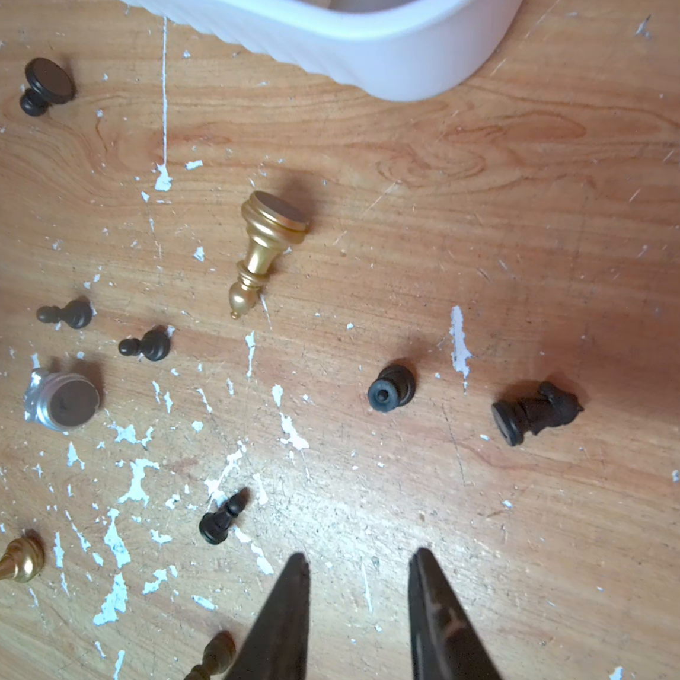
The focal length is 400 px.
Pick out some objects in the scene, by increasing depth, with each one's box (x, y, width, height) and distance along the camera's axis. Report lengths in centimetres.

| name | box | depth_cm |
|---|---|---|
| black chess piece | [368, 364, 48, 49] | 15.5 |
| black chess piece | [492, 381, 91, 65] | 15.5 |
| gold chess piece | [229, 191, 79, 128] | 16.9 |
| black chess piece | [199, 489, 49, 56] | 19.9 |
| black chess piece | [119, 327, 52, 35] | 21.3 |
| black chess piece | [20, 58, 55, 59] | 21.8 |
| black chess piece | [36, 299, 57, 30] | 22.9 |

